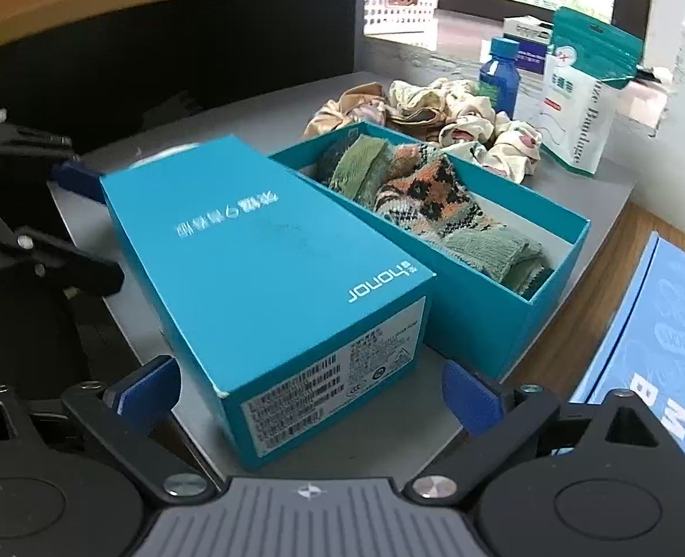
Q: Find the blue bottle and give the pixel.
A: (500,75)
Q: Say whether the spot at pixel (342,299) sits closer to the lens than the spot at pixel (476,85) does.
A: Yes
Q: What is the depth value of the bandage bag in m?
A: Roughly 0.306 m
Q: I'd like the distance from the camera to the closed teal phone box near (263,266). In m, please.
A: Roughly 0.149 m
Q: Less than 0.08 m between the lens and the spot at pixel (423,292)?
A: No
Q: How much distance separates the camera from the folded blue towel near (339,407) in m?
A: I'd need a view that shows the folded blue towel, and this one doesn't.
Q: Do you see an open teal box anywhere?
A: Yes
